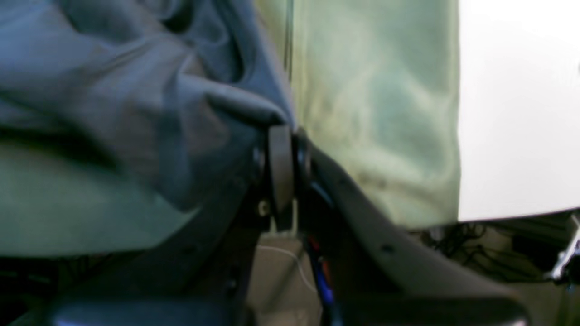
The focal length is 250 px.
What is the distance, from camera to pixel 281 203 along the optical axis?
99mm

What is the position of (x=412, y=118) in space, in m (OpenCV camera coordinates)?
(0.120, -0.045, 0.244)

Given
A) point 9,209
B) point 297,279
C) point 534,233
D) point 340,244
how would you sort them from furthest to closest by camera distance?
point 297,279
point 534,233
point 9,209
point 340,244

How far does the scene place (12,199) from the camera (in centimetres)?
19.9

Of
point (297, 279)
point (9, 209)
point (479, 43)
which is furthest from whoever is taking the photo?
point (297, 279)

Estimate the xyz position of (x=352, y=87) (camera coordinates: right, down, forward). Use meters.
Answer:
(0.060, -0.074, 0.240)

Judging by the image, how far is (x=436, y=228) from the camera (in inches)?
9.99

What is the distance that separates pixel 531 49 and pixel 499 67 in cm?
5.3

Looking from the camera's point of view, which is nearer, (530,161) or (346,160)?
(346,160)

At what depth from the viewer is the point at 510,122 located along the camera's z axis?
10.69 inches

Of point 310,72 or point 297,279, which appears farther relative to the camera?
point 297,279

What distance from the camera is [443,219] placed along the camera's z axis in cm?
25.1

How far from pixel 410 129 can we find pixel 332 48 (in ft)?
0.358

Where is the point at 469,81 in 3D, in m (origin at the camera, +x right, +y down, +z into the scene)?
(0.191, -0.088, 0.264)

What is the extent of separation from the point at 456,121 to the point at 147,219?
1.026 ft

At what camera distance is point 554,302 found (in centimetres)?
115.1

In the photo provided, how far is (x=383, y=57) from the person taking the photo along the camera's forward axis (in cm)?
24.6

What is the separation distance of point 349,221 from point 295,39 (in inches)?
8.41

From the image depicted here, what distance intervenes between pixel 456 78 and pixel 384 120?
0.095 m

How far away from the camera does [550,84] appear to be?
0.282m

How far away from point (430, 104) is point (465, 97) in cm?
5.0

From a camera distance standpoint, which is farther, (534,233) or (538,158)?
(534,233)

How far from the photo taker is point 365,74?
24.2 centimetres
